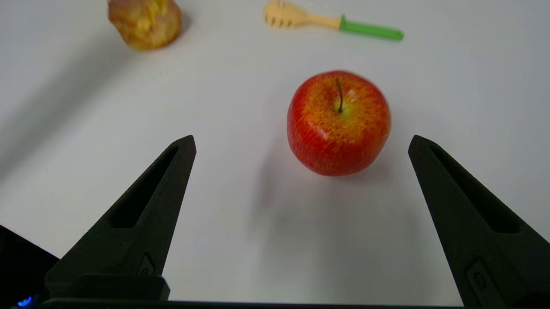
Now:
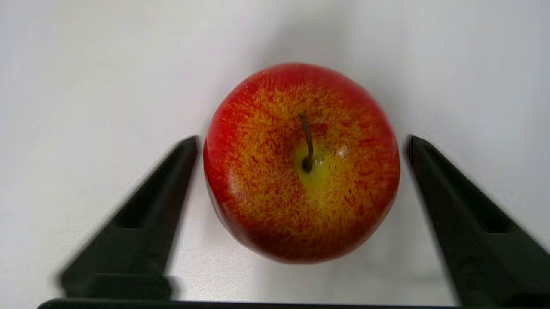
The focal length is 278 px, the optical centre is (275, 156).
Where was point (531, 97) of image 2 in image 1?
[523, 123]
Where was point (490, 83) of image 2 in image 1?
[484, 113]
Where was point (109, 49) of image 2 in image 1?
[222, 93]
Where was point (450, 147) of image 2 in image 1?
[455, 152]
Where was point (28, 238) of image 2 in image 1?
hidden
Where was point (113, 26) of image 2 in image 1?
[226, 83]
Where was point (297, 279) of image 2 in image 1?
[336, 228]
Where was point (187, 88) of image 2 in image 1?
[265, 113]
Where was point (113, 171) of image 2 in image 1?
[218, 154]
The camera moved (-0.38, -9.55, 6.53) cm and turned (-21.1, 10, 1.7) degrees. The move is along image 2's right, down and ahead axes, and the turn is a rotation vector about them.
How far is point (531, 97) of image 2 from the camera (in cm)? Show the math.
Match in image 1: (523, 123)
Lens distortion: small
Corrected for the turn = (523, 123) rotated by (21.1, -10, -1.7) degrees = (466, 14)
Shift in y = 14 - 97 = -83 px
Pixels from centre = 14 - 156 = -142 px
Depth = (focal length * move down - pixels from centre * move ahead) / shift = (278 * (-9.55) - (-142) * 6.53) / (-83) = (-2654.9 - (-927.26)) / (-83) = -1727.64 / (-83) = 20.8 cm
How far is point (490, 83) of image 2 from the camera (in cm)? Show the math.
Match in image 1: (484, 113)
Lens distortion: small
Corrected for the turn = (484, 113) rotated by (21.1, -10, -1.7) degrees = (434, 2)
Shift in y = 2 - 83 = -81 px
Pixels from centre = 2 - 156 = -154 px
Depth = (focal length * move down - pixels from centre * move ahead) / shift = (278 * (-9.55) - (-154) * 6.53) / (-81) = (-2654.9 - (-1005.62)) / (-81) = -1649.28 / (-81) = 20.4 cm
